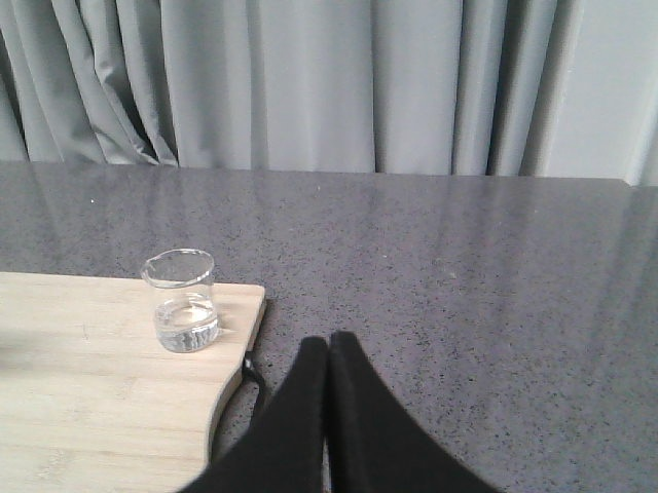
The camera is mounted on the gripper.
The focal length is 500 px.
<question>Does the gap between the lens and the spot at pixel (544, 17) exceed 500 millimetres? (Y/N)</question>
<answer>Y</answer>
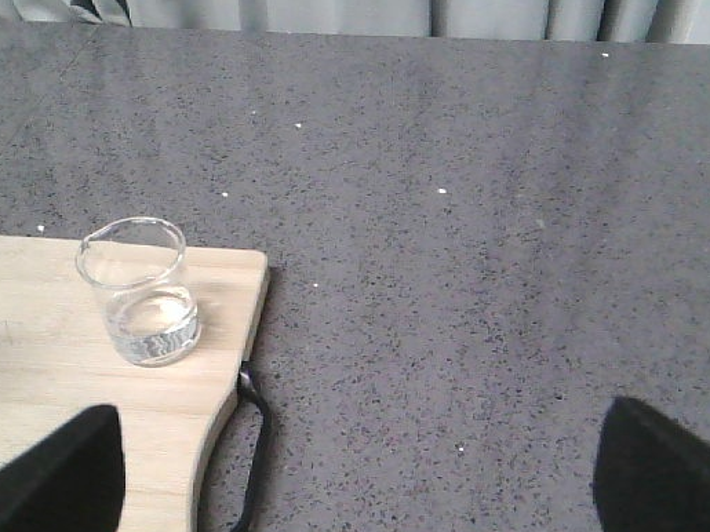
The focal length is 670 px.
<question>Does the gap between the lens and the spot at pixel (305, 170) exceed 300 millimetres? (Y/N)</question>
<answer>Y</answer>
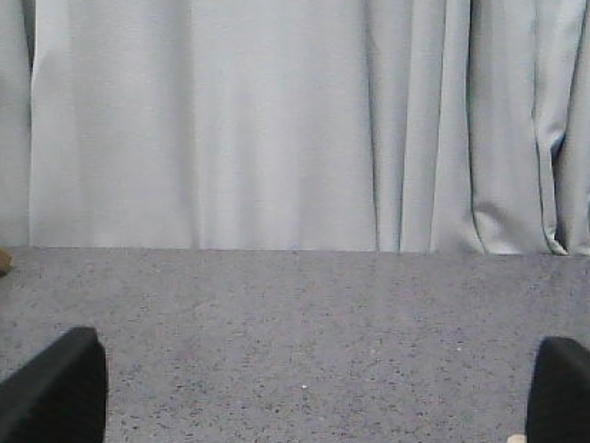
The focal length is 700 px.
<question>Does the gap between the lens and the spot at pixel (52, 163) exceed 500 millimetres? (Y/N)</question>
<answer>Y</answer>
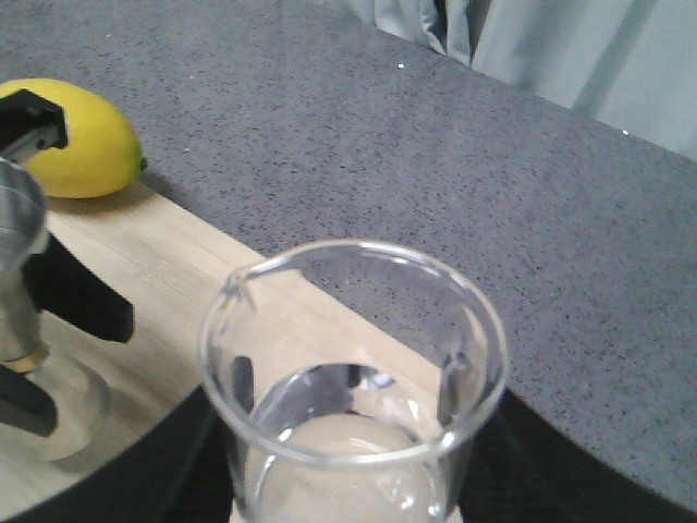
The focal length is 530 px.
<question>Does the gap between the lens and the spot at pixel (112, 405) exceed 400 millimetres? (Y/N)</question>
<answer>N</answer>
